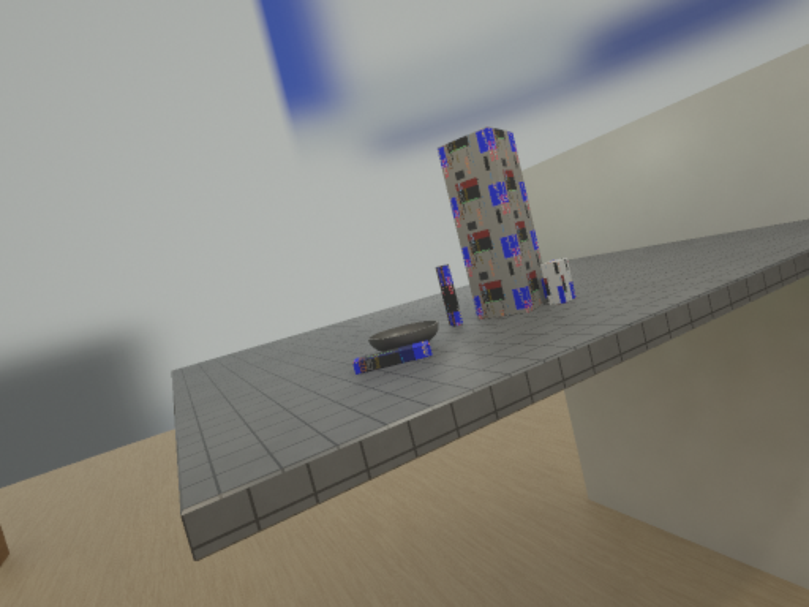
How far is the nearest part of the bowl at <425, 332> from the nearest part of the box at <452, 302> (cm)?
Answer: ~7.2cm
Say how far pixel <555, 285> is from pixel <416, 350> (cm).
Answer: ~24.4cm
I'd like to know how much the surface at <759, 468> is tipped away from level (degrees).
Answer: ~90 degrees
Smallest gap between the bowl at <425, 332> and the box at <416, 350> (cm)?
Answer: ~0.9cm
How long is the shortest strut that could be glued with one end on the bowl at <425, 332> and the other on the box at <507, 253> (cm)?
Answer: ~10.4cm
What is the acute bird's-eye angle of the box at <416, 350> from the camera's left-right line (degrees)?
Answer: ~1 degree
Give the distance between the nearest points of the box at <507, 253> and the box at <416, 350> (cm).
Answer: ~17.1cm
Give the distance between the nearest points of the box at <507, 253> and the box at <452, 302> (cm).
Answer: ~2.4cm
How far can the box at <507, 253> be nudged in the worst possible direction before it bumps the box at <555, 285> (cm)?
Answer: ~1.5cm
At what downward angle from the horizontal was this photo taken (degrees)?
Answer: ~4 degrees
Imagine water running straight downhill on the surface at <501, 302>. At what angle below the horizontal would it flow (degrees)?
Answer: ~90 degrees
